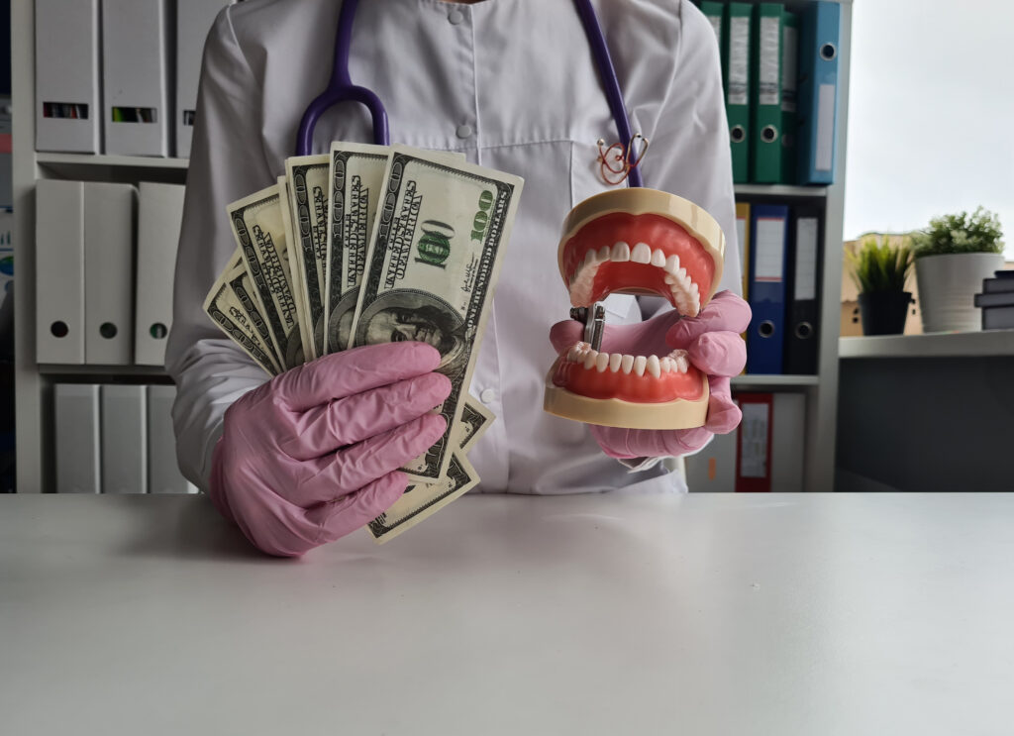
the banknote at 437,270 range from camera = 458 millimetres
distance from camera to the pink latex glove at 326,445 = 453 millimetres
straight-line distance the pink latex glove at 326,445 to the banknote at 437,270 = 101 millimetres
